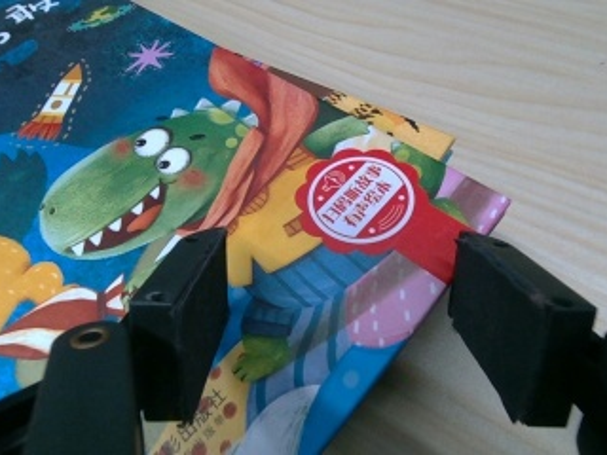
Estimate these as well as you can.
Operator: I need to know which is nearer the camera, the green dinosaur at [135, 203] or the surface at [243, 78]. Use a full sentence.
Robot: Of the green dinosaur at [135, 203] and the surface at [243, 78], the lower depth value goes to the green dinosaur at [135, 203].
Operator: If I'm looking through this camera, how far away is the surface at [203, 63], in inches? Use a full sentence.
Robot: In camera coordinates, the surface at [203, 63] has a depth of 6.3 inches.
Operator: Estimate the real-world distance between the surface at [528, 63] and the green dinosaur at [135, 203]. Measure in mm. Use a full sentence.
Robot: The green dinosaur at [135, 203] lies at a distance from the surface at [528, 63] of about 182 millimeters.
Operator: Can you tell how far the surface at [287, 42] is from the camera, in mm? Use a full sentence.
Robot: The range from the camera to the surface at [287, 42] is 227 millimeters.
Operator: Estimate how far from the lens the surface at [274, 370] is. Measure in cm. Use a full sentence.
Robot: The distance between the lens and the surface at [274, 370] is 8.7 centimeters.
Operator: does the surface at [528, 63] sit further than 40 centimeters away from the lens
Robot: no
